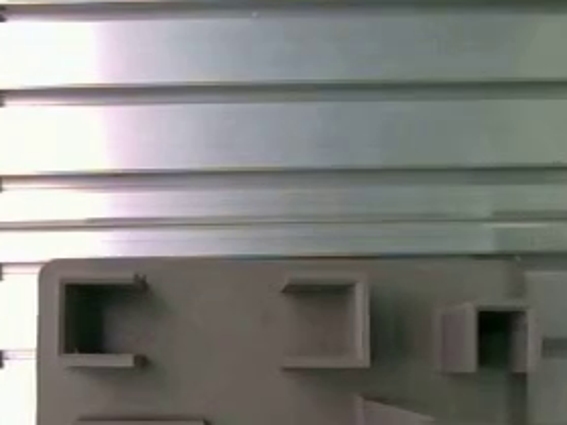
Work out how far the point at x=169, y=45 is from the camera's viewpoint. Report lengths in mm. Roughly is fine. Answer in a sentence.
I'd say 382 mm.
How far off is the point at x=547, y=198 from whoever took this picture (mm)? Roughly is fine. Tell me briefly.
384 mm, roughly.
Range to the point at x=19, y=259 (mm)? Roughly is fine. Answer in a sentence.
Its depth is about 360 mm.
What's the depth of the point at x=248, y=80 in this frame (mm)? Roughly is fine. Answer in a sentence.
It's 382 mm away.
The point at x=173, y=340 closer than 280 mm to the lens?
no
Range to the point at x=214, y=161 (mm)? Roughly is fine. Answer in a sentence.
I'd say 374 mm.
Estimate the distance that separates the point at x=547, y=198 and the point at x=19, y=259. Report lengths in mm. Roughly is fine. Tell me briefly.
Around 243 mm.
